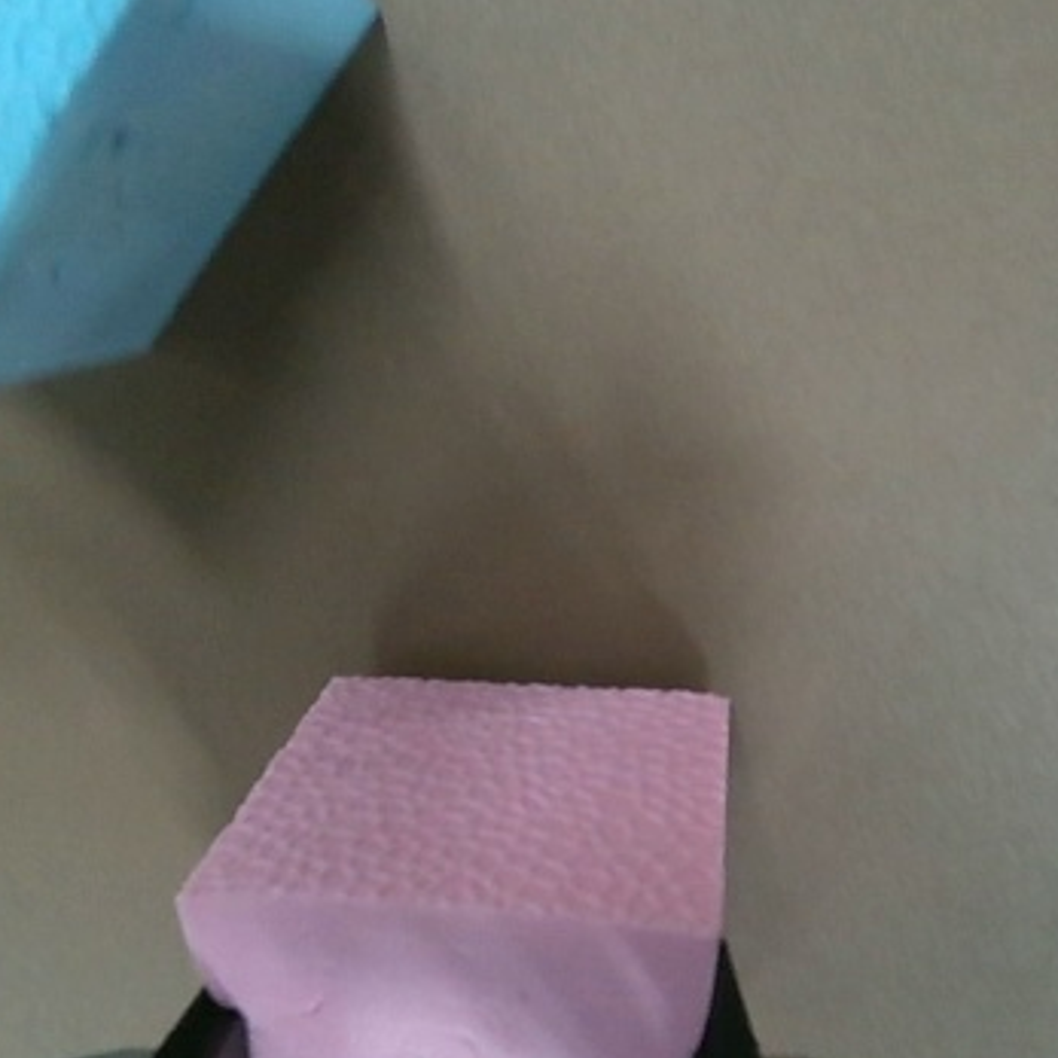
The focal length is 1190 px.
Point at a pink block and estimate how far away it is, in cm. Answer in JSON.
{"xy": [458, 907], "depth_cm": 12.5}
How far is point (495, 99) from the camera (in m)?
0.159
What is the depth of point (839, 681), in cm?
17.7
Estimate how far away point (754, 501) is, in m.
0.170
